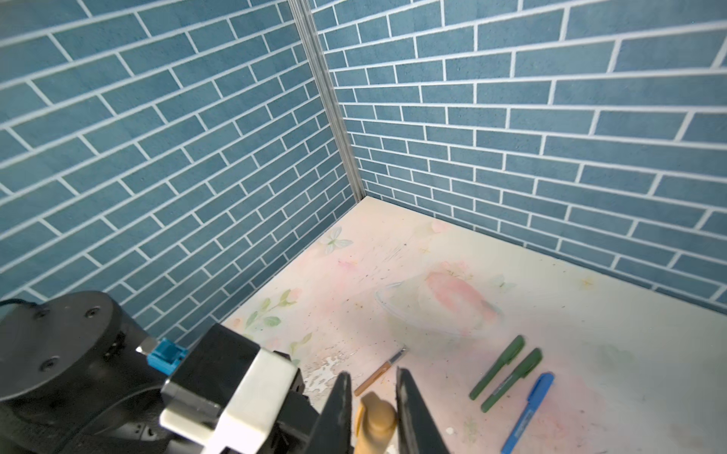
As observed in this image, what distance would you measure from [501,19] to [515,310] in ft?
1.526

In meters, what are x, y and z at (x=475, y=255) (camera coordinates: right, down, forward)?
(0.253, 0.041, 0.616)

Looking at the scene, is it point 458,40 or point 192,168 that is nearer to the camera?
point 458,40

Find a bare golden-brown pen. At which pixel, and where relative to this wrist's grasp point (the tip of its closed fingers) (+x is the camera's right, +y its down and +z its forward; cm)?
[379, 371], offset (2.0, 18.3, 38.5)

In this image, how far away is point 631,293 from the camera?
467 mm

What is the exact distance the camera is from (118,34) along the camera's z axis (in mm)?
445

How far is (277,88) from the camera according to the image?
65.7 cm

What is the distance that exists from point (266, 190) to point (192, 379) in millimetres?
676

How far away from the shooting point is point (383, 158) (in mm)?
772

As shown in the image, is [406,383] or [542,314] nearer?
[406,383]

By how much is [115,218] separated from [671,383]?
98.7 centimetres

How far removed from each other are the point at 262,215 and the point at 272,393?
68.5 centimetres

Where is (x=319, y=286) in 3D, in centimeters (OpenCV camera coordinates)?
(-13.4, 12.1, 68.0)

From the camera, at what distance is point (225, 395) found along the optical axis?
102 mm

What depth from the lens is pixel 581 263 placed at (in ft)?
1.751

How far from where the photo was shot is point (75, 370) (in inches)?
4.54

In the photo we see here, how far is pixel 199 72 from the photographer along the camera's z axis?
53.8cm

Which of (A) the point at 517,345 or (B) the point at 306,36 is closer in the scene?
(A) the point at 517,345
